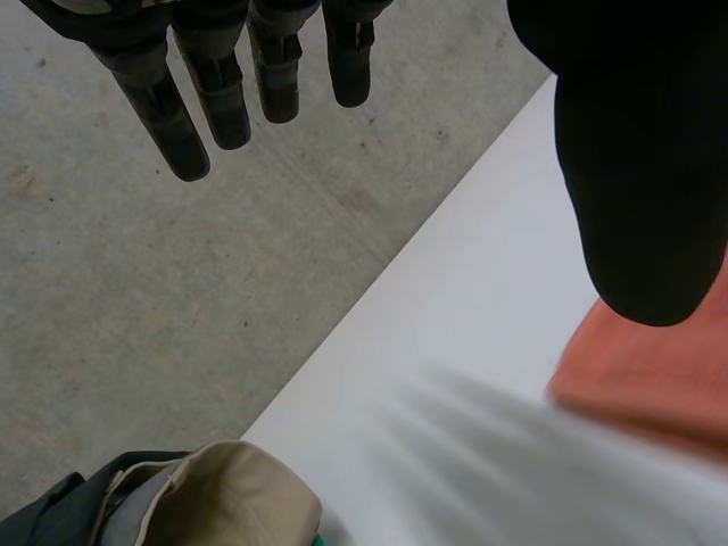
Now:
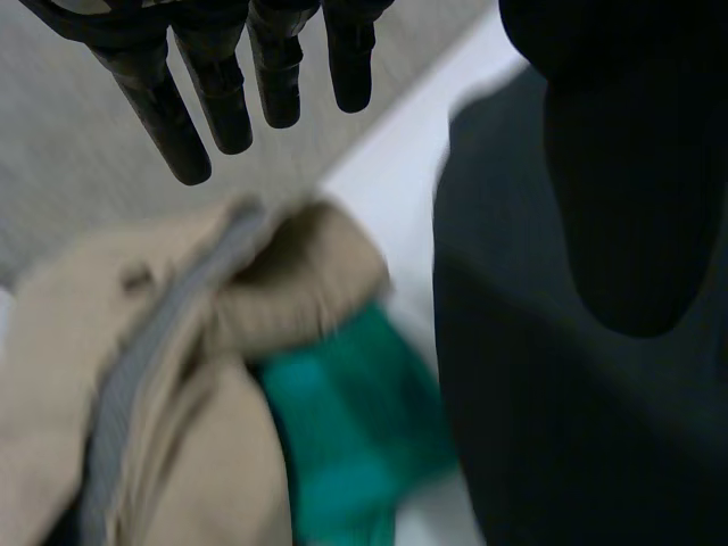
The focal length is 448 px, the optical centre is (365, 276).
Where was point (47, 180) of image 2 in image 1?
[24, 385]
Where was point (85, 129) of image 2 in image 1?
[68, 330]
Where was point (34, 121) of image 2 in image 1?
[18, 329]
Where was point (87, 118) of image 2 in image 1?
[70, 320]
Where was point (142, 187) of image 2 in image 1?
[123, 380]
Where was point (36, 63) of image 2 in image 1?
[26, 276]
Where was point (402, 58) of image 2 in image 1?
[377, 229]
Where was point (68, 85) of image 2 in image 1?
[55, 292]
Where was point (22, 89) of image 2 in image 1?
[9, 301]
